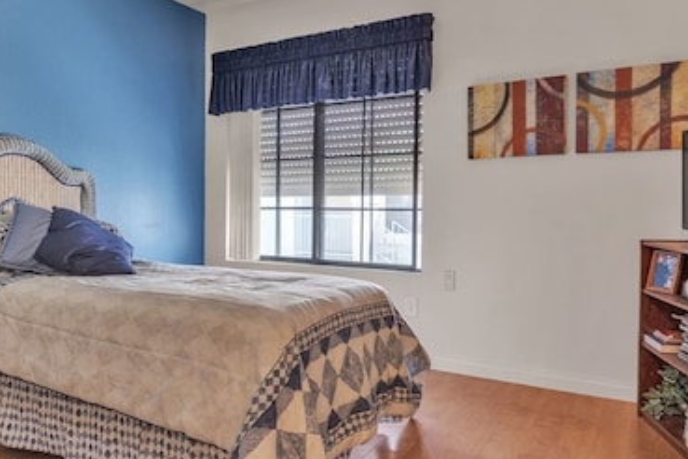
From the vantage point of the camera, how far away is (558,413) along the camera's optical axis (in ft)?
9.38

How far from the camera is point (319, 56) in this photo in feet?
12.2

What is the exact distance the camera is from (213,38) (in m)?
4.18

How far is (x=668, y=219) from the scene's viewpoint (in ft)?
9.73

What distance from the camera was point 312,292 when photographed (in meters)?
2.10

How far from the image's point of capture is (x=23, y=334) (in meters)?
2.06

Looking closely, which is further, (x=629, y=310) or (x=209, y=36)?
(x=209, y=36)

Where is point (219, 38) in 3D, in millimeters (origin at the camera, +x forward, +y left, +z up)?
(4151, 979, 1490)

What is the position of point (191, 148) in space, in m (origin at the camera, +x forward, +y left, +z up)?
(4.14, 1.18, 0.63)

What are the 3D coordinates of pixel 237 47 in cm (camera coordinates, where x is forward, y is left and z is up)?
(406, 81, 138)

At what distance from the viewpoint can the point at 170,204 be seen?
3.99 m

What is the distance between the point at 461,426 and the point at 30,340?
73.4 inches

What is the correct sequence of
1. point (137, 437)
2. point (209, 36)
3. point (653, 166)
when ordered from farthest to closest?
1. point (209, 36)
2. point (653, 166)
3. point (137, 437)

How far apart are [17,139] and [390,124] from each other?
2252 millimetres

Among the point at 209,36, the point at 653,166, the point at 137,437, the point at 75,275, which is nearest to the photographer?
the point at 137,437

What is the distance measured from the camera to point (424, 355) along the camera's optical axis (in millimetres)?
2545

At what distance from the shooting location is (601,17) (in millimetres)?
2997

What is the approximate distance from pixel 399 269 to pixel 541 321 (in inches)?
34.7

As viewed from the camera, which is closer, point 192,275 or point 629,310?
point 192,275

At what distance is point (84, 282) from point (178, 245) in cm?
191

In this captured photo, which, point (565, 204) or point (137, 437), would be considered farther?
point (565, 204)

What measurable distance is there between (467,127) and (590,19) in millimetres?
840

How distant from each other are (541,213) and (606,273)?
43cm
